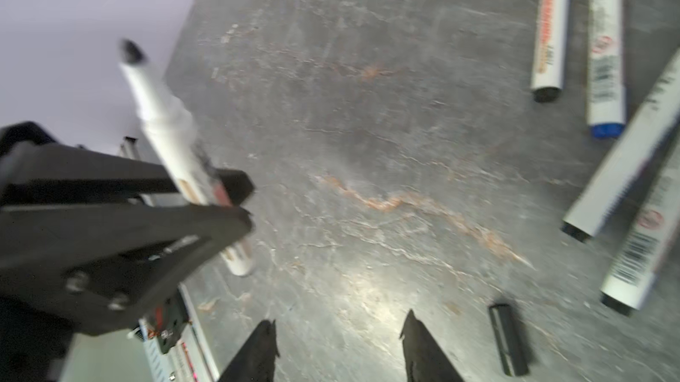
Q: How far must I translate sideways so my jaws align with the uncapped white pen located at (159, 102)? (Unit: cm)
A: 5.2 centimetres left.
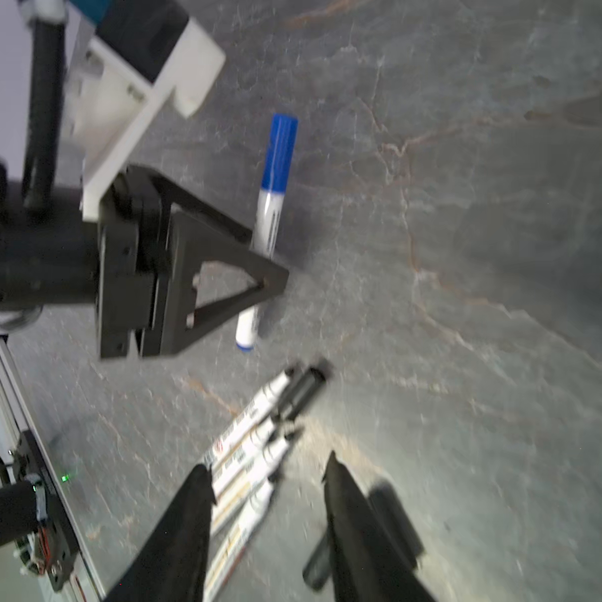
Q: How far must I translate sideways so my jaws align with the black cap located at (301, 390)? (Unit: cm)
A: 2.2 centimetres right.
